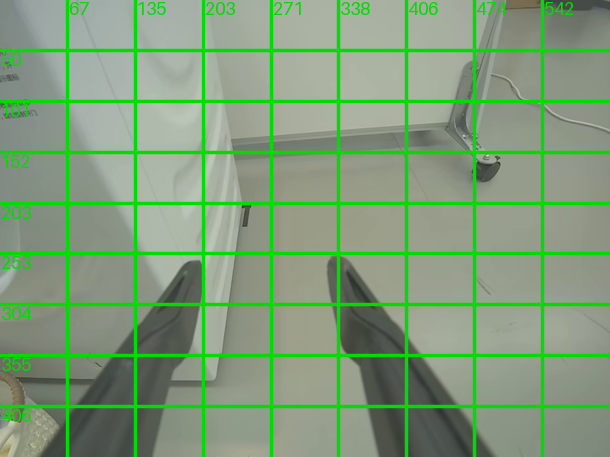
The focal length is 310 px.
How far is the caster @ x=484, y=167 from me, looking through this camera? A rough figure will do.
About 31 inches

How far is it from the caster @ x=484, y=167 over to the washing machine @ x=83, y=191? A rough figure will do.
About 33 inches

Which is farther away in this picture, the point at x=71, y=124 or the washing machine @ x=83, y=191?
The washing machine @ x=83, y=191

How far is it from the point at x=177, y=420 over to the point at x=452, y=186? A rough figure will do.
About 30 inches

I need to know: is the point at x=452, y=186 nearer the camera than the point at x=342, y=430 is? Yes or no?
No

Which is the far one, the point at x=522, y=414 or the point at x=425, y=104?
The point at x=425, y=104

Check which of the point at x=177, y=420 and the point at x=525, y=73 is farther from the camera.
The point at x=525, y=73

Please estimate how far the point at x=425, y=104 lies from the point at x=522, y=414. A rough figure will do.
About 27 inches

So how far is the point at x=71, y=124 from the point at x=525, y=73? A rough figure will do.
About 62 inches

